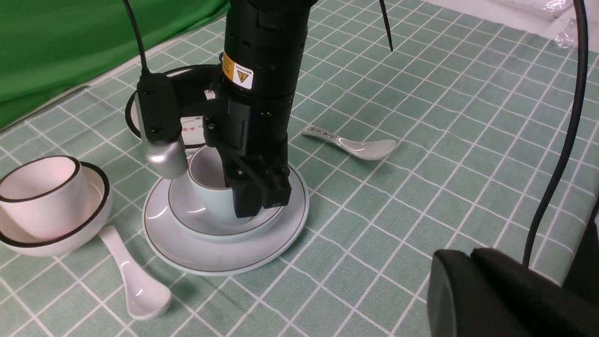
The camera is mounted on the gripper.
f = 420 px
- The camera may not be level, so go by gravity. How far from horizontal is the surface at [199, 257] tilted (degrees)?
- About 20 degrees
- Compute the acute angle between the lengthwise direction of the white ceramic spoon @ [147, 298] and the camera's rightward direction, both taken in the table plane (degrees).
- About 45 degrees
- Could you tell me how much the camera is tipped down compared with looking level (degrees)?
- About 46 degrees
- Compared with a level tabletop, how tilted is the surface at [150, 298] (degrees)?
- About 20 degrees
